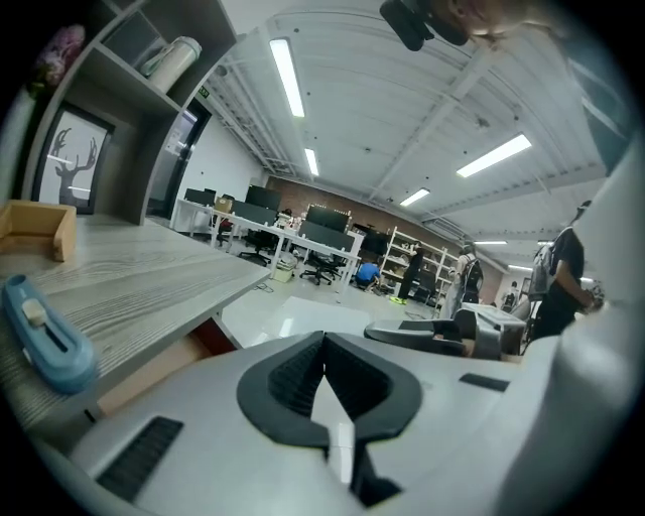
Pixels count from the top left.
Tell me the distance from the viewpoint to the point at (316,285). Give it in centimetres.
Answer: ~278.9 centimetres
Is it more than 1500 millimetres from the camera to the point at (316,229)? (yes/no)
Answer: yes
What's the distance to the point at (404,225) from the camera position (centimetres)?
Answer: ~439.4 centimetres
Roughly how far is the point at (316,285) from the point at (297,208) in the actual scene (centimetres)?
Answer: ~280.9 centimetres
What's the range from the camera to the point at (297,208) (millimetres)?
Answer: ~4584 millimetres
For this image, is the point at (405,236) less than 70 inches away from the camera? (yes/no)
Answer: no
